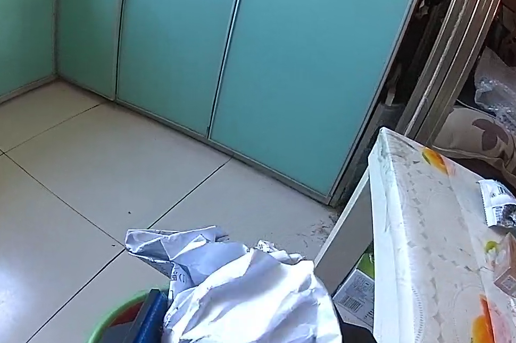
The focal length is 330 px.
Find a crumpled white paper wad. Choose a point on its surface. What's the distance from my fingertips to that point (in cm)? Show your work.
Where the fingertips would meet: at (239, 302), depth: about 13.1 cm
Crumpled white paper wad: at (249, 311), depth: about 8.8 cm
Forward = object depth - fingertip depth = 8.8 - 13.1 = -4.3 cm
Right of the fingertips: about 0.3 cm
Down from the fingertips: about -0.9 cm
Distance = sqrt(forward^2 + right^2 + down^2) = sqrt((-4.3)^2 + 0.3^2 + (-0.9)^2) = 4.4 cm
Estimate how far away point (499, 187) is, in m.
0.281
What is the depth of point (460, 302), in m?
0.185
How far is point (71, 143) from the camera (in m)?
0.928
